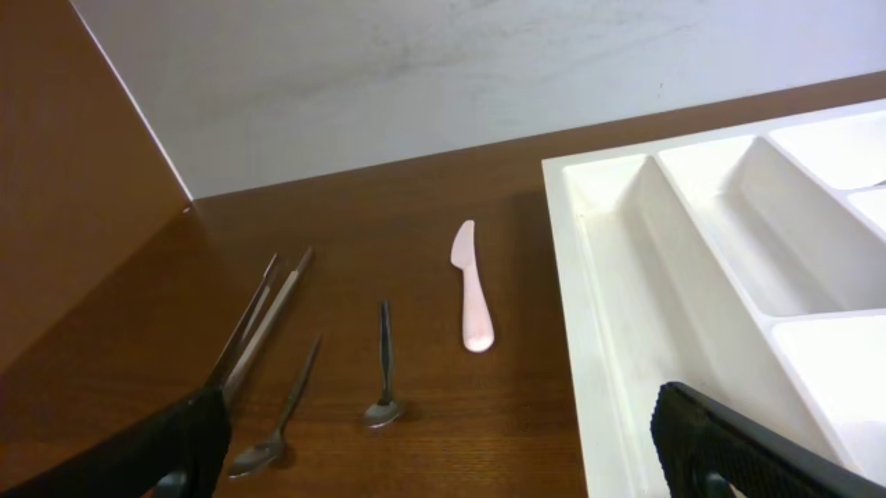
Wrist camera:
If the large metal spoon seen at (269, 450) and the pale plastic knife seen at (478, 334) swapped places, which one would move rightward in the picture, the pale plastic knife seen at (478, 334) or the large metal spoon seen at (269, 450)?
=> the large metal spoon
Someone named the side of the large metal spoon seen at (269, 450) that the pale plastic knife seen at (478, 334) is on and got it wrong. Which side did they name, left or right?
=> left
